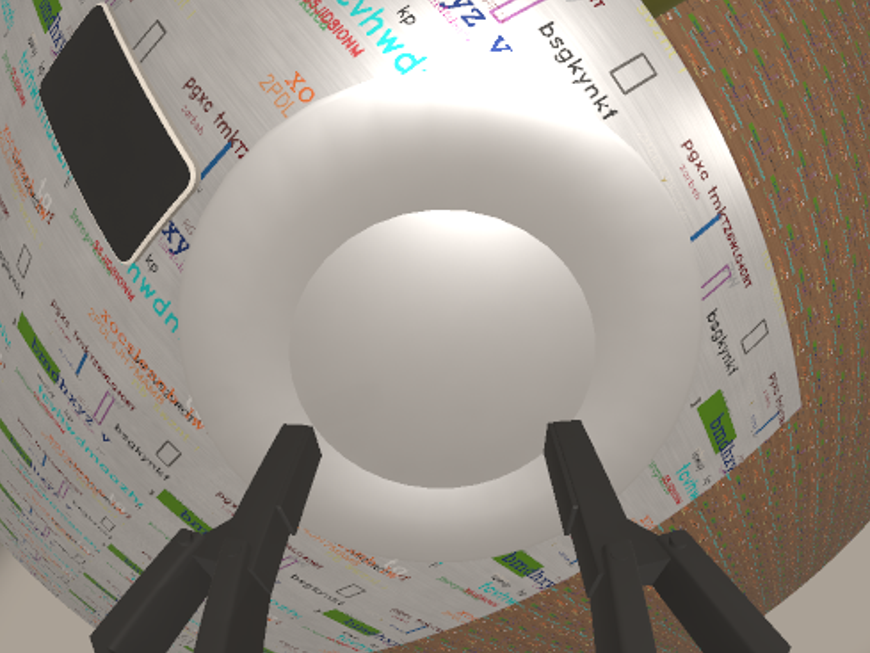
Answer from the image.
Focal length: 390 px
Is the phone at 116,136 inside 0.12 meters of the manipulator's finger tips? Write 1 for yes and 0 for no.

0

In the wrist image, what vertical offset does the plate at 440,308 have from the end effector's pointing axis?

up: 0.015 meters

As viewed from the wrist camera, by how much is the spot at pixel 262,184 above or below the gripper's line?

up: 0.075 meters

wrist camera vertical offset from the gripper's centerline to the spot at pixel 225,499

down: 0.111 meters

Estimate how much forward motion is left before the fingertips draw level with the plate at 440,308.

0.067 meters

Up-down offset from the TCP line to the spot at pixel 422,540, per the wrist camera?

down: 0.123 meters

How big is the sideways gap from the hand to the plate at 440,308, and which way?

right: 0.002 meters

With respect to the gripper, is the spot at pixel 422,540 located on the left or on the right?

left

